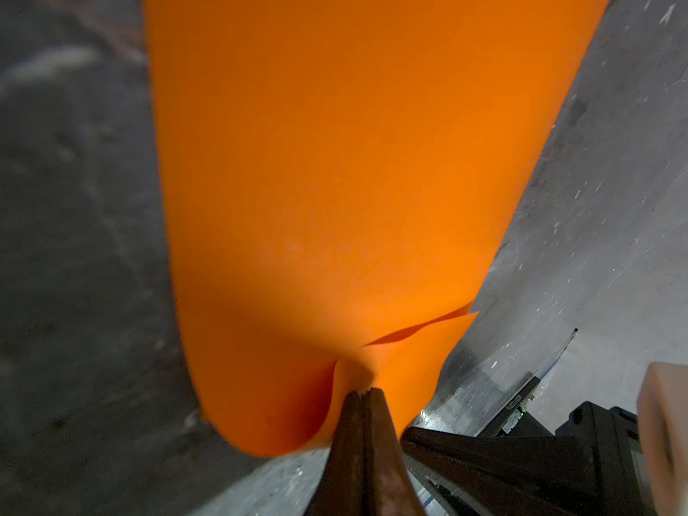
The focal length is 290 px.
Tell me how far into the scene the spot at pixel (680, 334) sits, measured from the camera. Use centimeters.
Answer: It's roughly 47.5 cm from the lens.
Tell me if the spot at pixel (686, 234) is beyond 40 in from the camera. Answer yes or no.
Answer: no
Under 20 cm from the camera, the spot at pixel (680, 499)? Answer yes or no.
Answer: yes
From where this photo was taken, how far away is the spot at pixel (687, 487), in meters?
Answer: I'd say 0.058 m.
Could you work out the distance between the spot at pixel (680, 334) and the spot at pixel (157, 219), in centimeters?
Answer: roughly 77.1 cm
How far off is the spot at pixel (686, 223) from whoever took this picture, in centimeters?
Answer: 45.1 cm.
